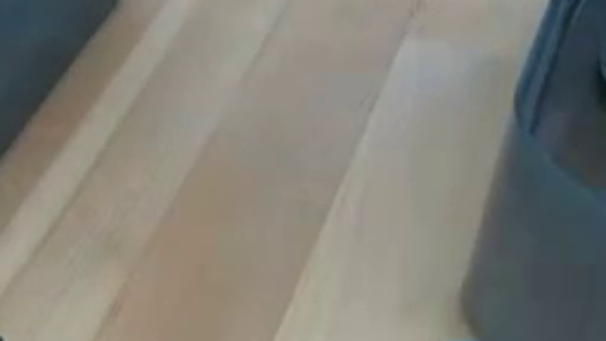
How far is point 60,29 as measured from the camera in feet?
0.880

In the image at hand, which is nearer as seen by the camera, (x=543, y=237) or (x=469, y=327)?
(x=543, y=237)

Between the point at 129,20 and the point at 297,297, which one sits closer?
the point at 297,297

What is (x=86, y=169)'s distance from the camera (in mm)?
253

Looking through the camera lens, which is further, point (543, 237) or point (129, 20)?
point (129, 20)

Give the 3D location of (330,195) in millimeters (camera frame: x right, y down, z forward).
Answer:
(8, 8, 253)

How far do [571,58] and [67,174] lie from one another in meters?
0.182

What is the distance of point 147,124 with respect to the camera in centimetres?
26.7

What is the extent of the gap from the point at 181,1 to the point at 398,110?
0.099m

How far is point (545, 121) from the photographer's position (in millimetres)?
279

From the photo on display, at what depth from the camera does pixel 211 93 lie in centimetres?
28.0

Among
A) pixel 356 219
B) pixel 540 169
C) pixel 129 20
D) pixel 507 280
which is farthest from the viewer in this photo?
pixel 129 20

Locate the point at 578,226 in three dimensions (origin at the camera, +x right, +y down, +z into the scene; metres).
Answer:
(0.053, 0.012, 0.165)

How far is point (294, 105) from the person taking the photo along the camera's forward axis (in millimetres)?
278

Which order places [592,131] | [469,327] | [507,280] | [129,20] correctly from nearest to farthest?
[507,280] < [469,327] < [592,131] < [129,20]

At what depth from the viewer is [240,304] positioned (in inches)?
8.81

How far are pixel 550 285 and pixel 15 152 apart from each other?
17.3 cm

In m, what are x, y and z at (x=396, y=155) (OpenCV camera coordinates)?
(0.029, -0.004, 0.265)

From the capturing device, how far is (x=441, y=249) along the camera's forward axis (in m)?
0.242

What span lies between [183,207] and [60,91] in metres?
0.072

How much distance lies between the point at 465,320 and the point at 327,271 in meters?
0.041

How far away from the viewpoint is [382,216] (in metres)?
0.249

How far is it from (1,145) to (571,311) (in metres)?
0.180
